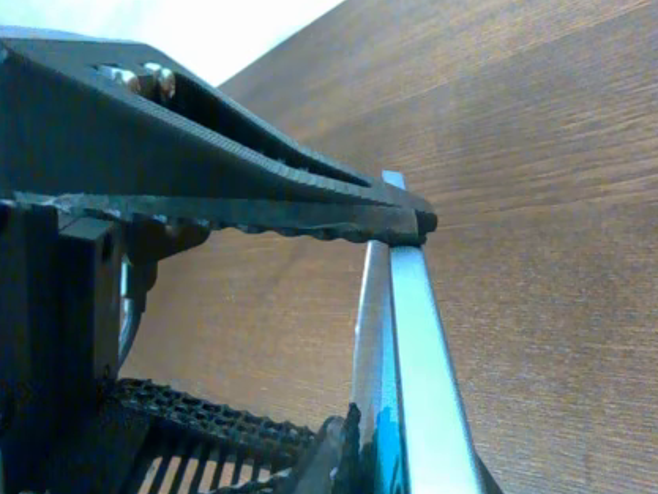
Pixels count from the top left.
**Check whether the spot at 620,82 lies at a greater depth than the spot at 93,90. Return JSON.**
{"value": true}

**What is the true 3D distance from the spot at 335,346 to the spot at 93,90 (m)? No need to be exact. Return JSON.**
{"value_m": 0.28}

**What's the range from the camera to the spot at 335,346 (m)? No need to be exact. Return JSON.**
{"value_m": 0.34}

**Estimate depth: the spot at 480,406. In m, please. No need to be exact. Return JSON.**
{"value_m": 0.24}

